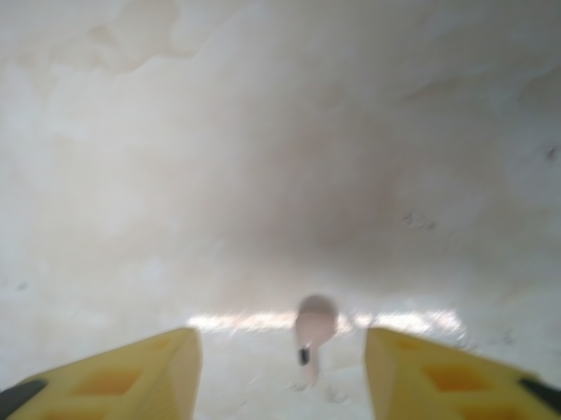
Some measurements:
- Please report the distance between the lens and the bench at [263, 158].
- ~13.3 cm.
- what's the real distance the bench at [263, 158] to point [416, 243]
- ~6.6 cm.
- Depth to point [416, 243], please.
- ~12.8 cm.
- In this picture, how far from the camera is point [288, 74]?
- ~12.7 cm.
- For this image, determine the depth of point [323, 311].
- ~13.8 cm.
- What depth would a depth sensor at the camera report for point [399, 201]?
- ~12.7 cm.
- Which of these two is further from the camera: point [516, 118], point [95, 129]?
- Point [95, 129].
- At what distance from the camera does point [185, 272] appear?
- ~14.6 cm.
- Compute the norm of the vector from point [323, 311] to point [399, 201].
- ~5.3 cm.
